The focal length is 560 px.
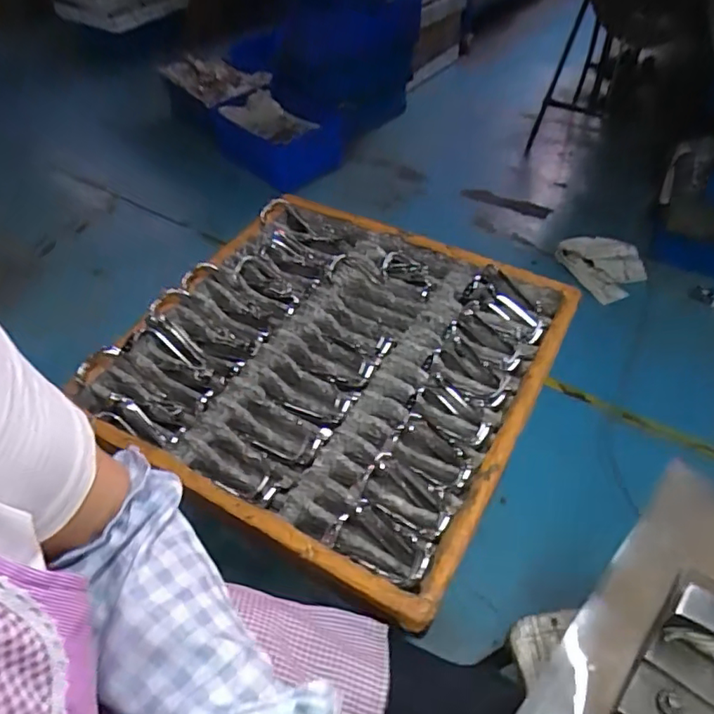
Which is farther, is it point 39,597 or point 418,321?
point 418,321

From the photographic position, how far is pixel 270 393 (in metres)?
0.77

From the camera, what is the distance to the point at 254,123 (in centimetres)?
254.2

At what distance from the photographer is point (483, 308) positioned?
88.1 cm

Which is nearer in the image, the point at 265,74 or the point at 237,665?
the point at 237,665

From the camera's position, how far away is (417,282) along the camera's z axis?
920mm

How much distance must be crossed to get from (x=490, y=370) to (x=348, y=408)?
0.705ft

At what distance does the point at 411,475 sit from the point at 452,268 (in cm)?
38.6

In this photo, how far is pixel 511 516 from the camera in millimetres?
1371

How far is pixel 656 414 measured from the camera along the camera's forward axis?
171.8 centimetres

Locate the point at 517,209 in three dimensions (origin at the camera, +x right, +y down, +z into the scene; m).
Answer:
(0.650, -0.596, 2.261)

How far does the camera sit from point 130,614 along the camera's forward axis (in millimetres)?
334

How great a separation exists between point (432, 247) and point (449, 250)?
29 mm

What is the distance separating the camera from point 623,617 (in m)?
0.45

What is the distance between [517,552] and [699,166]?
1.36 meters

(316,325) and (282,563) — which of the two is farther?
(316,325)

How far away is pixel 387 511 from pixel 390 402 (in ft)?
0.48

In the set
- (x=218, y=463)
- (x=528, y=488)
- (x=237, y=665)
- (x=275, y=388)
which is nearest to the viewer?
(x=237, y=665)

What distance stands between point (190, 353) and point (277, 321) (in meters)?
0.14

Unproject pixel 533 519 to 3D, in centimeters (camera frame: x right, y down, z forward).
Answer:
(42.6, 39.3, 135.1)

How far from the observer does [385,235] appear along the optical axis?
37.55 inches

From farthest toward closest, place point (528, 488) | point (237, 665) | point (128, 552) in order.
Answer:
point (528, 488), point (128, 552), point (237, 665)

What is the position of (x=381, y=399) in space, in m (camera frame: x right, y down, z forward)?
(0.032, 0.057, 0.746)
